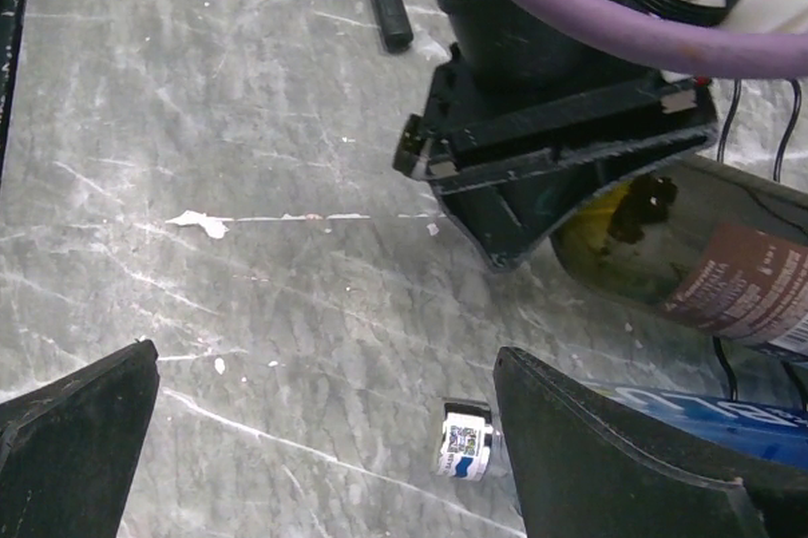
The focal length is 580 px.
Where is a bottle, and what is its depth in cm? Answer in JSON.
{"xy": [702, 244], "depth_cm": 24.1}
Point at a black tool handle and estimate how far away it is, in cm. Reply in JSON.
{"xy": [391, 15], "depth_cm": 36.0}
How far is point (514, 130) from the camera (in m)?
0.20
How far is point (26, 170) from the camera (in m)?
0.34
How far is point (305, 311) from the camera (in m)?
0.32
